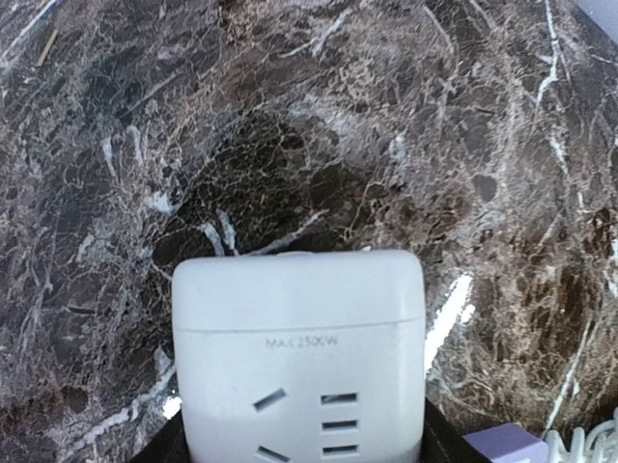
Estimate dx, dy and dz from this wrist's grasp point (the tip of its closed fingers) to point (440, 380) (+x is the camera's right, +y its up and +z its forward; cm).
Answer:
(6.8, -2.1, 5.4)

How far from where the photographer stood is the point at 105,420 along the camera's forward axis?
5.14 inches

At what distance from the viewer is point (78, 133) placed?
149mm

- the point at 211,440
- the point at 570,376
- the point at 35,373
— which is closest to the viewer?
the point at 211,440

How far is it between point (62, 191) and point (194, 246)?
83mm

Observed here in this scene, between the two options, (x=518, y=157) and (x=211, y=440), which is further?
(x=518, y=157)

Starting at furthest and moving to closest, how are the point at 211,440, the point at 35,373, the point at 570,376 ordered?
the point at 570,376, the point at 35,373, the point at 211,440

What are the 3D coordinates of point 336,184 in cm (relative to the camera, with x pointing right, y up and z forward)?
(1.7, 2.3, 15.5)

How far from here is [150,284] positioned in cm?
14.2

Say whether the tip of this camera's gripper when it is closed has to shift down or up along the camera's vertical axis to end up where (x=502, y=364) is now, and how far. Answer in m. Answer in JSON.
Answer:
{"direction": "down", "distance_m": 0.019}

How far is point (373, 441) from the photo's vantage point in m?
0.06

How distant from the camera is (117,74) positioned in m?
0.15

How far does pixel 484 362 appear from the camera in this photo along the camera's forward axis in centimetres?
14.9

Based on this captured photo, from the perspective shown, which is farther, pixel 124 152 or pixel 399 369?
pixel 124 152

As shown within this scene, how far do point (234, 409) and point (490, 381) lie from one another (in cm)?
15.1

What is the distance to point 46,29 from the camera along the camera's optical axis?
0.16 meters

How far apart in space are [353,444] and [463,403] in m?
0.12

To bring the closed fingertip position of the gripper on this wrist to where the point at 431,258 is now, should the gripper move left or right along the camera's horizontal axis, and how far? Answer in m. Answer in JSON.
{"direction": "right", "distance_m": 0.062}

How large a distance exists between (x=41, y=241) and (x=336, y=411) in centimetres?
16.8

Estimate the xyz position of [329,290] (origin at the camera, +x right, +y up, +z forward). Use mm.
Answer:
(6, -12, 67)

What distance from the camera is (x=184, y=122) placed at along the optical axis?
0.15 metres

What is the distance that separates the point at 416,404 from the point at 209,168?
13.1 cm

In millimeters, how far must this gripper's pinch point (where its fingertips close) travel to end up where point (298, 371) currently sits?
37

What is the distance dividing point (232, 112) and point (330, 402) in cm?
14.0

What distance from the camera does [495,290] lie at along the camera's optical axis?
15.5cm

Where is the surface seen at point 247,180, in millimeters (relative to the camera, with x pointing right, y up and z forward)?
(-25, 24, 153)
